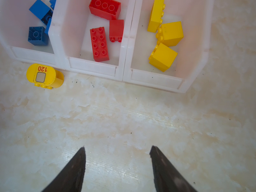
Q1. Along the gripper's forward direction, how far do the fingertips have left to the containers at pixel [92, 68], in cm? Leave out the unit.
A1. 14.1

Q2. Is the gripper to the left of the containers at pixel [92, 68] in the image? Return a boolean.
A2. false

